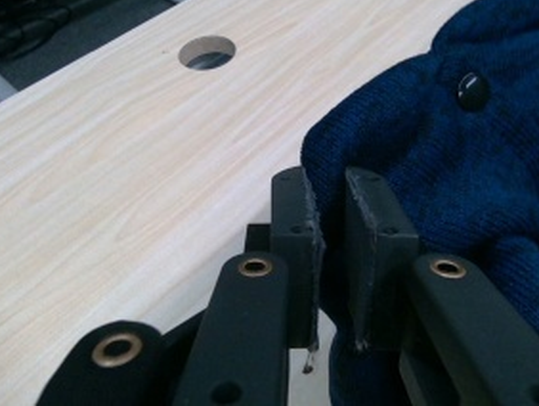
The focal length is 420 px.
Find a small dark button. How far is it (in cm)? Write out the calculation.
Location: (471, 89)
Edges: (473, 73), (473, 110)
Size in pixels = 110 − 73 = 37 px
Actual size ≈ 1.0 cm
Depth = focal length × actual size ÷ size in pixels = 420 × 1.0 ÷ 37 = 11.4 cm
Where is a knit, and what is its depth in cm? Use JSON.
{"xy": [333, 171], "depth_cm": 9.5}
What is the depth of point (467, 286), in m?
0.07
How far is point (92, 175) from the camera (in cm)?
28.1
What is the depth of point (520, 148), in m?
0.13
